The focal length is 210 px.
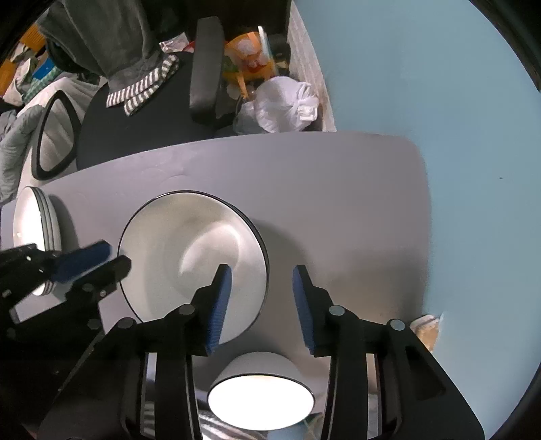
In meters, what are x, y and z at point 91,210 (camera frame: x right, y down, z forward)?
(-0.220, -0.011, 0.203)

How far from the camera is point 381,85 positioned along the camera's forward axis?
0.234m

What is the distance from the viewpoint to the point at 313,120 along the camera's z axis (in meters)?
0.495

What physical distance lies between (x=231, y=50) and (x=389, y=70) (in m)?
0.567

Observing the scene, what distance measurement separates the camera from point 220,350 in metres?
0.203

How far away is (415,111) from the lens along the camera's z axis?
0.182m

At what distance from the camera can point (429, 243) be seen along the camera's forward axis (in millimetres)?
195

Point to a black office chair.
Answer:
(163,123)

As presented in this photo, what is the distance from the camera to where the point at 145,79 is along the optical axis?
1.283ft

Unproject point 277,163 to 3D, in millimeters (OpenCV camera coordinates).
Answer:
(15, -54, 199)

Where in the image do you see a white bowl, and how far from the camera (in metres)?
[260,396], 0.148 metres

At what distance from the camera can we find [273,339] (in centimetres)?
20.1

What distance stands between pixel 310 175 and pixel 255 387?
0.210 metres

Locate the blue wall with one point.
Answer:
(423, 85)

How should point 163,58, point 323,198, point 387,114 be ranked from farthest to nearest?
point 163,58 → point 387,114 → point 323,198

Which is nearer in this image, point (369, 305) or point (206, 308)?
point (206, 308)

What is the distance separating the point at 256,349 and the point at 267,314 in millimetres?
48

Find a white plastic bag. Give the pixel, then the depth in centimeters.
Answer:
(287, 102), 50.3 centimeters

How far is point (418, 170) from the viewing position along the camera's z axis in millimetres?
195

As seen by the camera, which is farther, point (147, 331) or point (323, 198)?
point (323, 198)

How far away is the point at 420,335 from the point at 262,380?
0.593ft
